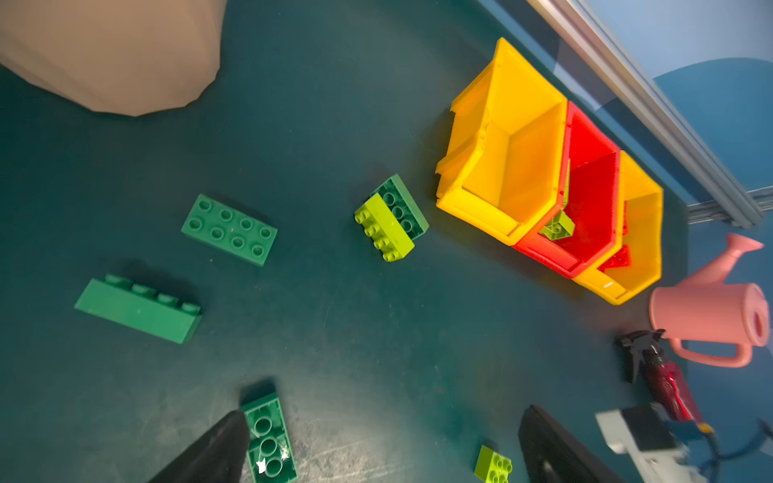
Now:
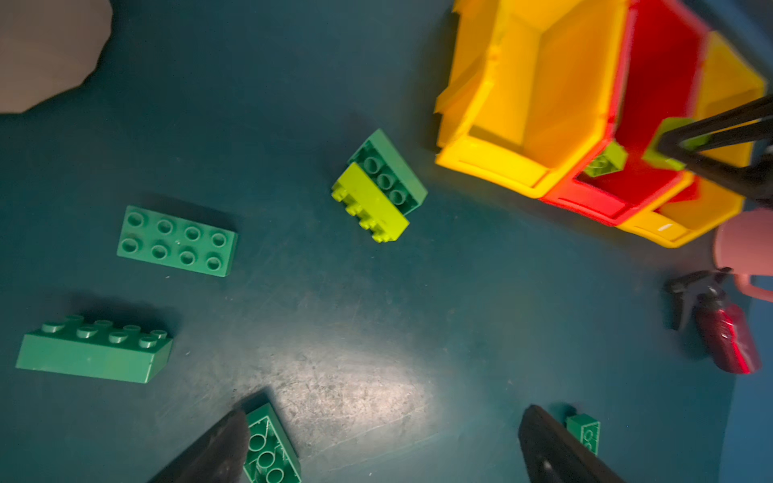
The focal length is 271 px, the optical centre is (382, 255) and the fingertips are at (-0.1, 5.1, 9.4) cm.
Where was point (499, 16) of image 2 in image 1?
[485, 113]
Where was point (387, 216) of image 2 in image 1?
[399, 237]
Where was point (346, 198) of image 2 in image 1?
[367, 220]
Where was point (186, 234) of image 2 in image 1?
[241, 223]
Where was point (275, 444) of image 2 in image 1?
[278, 433]
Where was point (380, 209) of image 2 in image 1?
[394, 231]
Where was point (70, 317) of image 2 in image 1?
[123, 278]
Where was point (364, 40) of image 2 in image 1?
[388, 116]
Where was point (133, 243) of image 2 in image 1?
[198, 222]
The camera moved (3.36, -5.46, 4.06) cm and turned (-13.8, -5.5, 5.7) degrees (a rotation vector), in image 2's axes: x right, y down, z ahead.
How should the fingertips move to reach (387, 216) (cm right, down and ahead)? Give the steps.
In image 1: (399, 237)
Lens distortion: small
Without the rotation = (399, 237) rotated by (13.8, 5.5, -5.7) degrees = (422, 165)
Shift in y = 165 - 216 = -51 px
Pixels from centre = 165 - 255 = -90 px
Depth = (focal length * move down - pixels from centre * move ahead) / shift = (271 * (-5.46) - (-90) * 4.06) / (-51) = (-1479.66 - (-365.4)) / (-51) = -1114.26 / (-51) = 21.8 cm
Right of the camera ≈ 0.4 cm
Down from the camera ≈ -3.0 cm
From the fingertips = (right, down, depth) - fingertips = (0.4, -3.0, 21.8) - (-0.1, 5.1, 9.4) = (0.5, -8.1, 12.4) cm
If I closed now, would that point be between the fingertips? no
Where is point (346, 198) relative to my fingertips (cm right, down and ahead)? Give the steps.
In image 1: (367, 220)
Lens distortion: small
Without the rotation = (367, 220) rotated by (13.8, 5.5, -5.7) degrees = (386, 151)
Shift in y = 151 - 198 = -47 px
Pixels from centre = 151 - 255 = -104 px
Depth = (focal length * move down - pixels from centre * move ahead) / shift = (271 * (-5.46) - (-104) * 4.06) / (-47) = (-1479.66 - (-422.24)) / (-47) = -1057.42 / (-47) = 22.5 cm
Right of the camera ≈ -3.0 cm
Down from the camera ≈ -4.4 cm
From the fingertips = (right, down, depth) - fingertips = (-3.0, -4.4, 22.5) - (-0.1, 5.1, 9.4) = (-2.9, -9.5, 13.1) cm
If I closed now, would that point be between the fingertips? no
